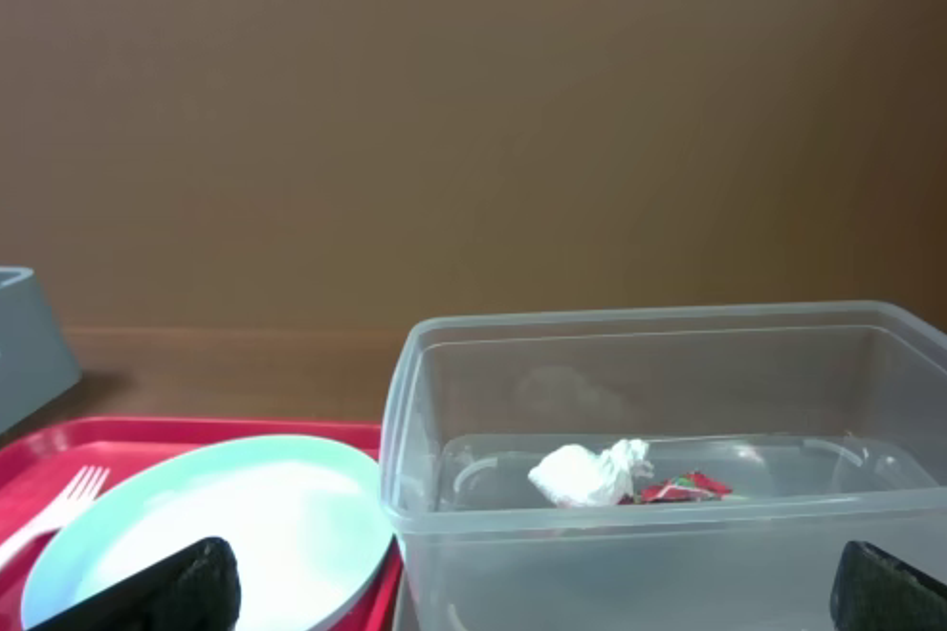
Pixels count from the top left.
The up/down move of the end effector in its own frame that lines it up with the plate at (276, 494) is 176 millimetres down.
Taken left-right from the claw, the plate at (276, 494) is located 164 millimetres left.
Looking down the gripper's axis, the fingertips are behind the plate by 239 millimetres.
